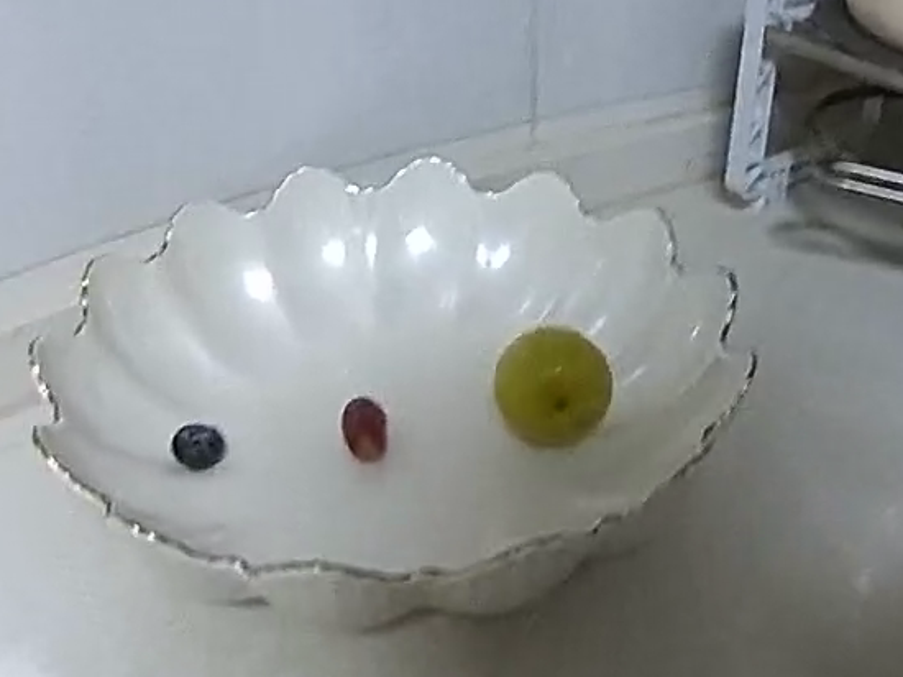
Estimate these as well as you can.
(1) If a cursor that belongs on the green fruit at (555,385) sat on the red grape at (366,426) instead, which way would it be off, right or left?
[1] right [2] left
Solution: [2]
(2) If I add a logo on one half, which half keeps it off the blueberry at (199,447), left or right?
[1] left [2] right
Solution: [2]
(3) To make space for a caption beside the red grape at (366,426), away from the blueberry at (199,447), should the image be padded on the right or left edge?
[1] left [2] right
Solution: [2]
